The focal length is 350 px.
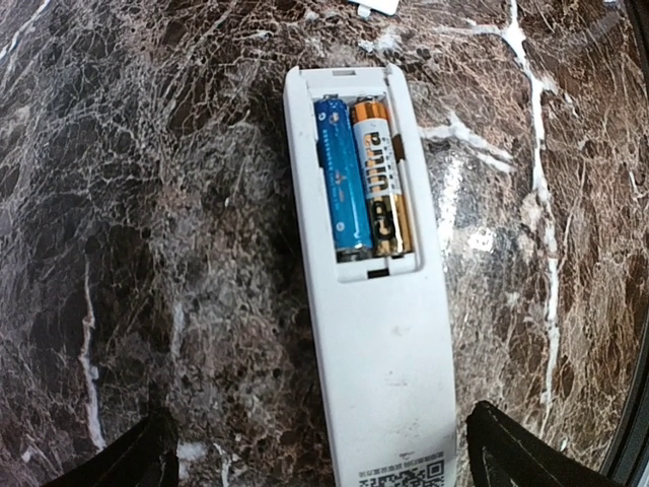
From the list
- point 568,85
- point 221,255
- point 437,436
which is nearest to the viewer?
point 437,436

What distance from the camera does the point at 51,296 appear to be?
95 mm

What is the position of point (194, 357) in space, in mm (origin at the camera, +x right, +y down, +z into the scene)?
(-37, 35, 99)

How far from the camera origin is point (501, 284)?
11.1 cm

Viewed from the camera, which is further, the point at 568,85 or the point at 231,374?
the point at 568,85

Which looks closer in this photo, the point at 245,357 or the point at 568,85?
the point at 245,357

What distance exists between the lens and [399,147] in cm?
9.1

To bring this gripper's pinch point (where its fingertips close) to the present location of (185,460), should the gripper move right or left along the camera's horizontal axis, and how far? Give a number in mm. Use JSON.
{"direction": "left", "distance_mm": 46}

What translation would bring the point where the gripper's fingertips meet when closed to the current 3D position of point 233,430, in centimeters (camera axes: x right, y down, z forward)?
(-2.9, 0.5, 0.5)

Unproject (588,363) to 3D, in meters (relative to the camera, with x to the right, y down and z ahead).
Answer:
(0.118, 0.051, 0.112)

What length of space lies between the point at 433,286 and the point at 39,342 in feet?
0.429

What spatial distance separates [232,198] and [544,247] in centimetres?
11.4

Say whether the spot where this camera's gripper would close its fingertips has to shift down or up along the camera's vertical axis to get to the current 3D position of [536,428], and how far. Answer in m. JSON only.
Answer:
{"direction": "down", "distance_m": 0.020}

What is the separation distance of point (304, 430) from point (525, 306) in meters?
0.089

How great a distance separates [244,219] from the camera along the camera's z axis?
0.104m

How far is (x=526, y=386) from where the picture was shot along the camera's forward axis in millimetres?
108

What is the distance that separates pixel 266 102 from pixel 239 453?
11.5cm

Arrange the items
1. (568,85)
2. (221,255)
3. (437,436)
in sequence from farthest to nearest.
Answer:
1. (568,85)
2. (221,255)
3. (437,436)

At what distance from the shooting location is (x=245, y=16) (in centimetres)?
11.1

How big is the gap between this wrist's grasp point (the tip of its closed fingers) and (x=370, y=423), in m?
0.018

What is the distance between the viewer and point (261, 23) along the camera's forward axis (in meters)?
0.111

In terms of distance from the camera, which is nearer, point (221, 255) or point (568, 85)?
point (221, 255)

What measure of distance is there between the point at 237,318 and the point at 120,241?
0.045 m

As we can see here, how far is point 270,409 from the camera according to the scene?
0.326 feet

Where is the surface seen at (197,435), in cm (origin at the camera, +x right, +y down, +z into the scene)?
(-3.8, 6.1, 9.6)

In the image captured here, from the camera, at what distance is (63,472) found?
0.290 feet

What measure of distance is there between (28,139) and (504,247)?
0.184 meters
